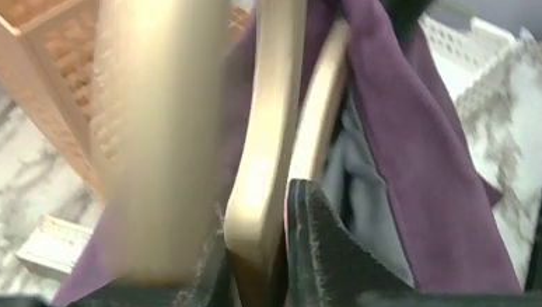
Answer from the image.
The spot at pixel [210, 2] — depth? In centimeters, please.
8.9 cm
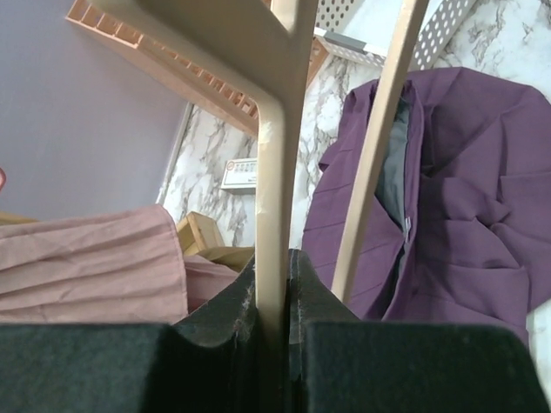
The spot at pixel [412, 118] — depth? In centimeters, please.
40.4 cm
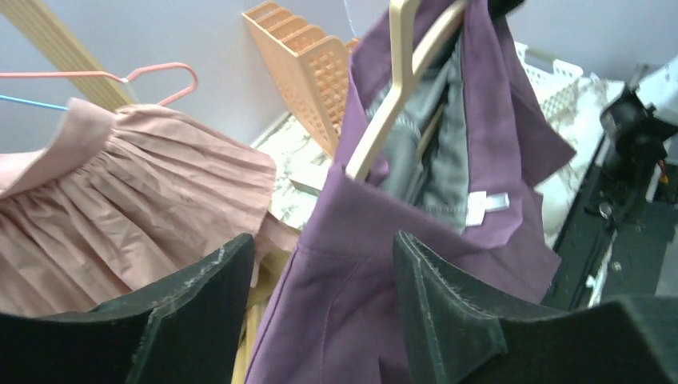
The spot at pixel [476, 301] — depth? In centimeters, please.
7.5 cm
